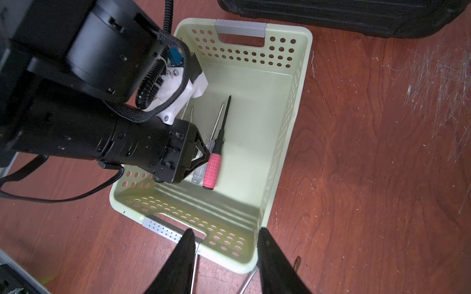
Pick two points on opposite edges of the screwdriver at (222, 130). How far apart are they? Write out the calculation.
Real size ≈ 15.9 cm
Edge pixels: (207, 188), (231, 96)
Size in the image = √((231 − 207)² + (188 − 96)²) = 95 px
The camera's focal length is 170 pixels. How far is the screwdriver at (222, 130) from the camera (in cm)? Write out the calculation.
Depth = focal length × real size ÷ size in the image = 170 × 15.9 ÷ 95 = 28.5 cm
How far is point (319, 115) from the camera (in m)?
0.27
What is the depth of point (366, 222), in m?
0.23
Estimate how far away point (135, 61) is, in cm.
11.3
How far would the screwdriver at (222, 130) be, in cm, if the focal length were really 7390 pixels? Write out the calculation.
Depth = focal length × real size ÷ size in the image = 7390 × 15.9 ÷ 95 = 1236.9 cm
